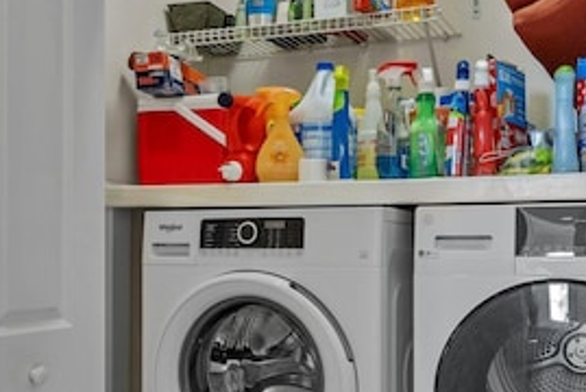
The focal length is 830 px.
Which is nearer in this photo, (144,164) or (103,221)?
(103,221)

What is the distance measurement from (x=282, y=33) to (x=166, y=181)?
0.58 meters

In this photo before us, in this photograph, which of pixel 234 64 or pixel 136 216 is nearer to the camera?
pixel 136 216

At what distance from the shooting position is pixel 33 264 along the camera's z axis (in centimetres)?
176

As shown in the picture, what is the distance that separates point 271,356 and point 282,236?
0.30 metres

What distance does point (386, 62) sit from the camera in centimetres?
269

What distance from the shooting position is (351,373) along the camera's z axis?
1.82m

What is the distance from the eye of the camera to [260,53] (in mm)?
2846

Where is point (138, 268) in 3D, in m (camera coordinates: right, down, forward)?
(-0.43, 0.20, 2.31)

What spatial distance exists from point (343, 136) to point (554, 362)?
80 centimetres

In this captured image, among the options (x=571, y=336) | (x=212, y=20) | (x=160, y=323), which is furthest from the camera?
(x=212, y=20)

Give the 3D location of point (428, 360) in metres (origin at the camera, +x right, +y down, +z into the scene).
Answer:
(0.29, 0.36, 1.78)

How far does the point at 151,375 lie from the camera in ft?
6.64

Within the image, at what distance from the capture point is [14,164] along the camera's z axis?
5.61 feet

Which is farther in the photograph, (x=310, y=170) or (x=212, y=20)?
(x=212, y=20)

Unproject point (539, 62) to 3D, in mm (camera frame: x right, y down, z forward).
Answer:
(682, -369, 2309)

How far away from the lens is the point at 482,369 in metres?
1.75

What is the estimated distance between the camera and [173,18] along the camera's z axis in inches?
104

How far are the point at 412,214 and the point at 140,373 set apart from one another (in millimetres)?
889

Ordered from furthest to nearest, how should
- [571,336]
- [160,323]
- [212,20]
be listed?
[212,20]
[160,323]
[571,336]

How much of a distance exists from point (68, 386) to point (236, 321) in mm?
417

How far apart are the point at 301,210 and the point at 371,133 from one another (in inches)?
15.6

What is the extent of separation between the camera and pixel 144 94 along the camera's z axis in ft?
7.72
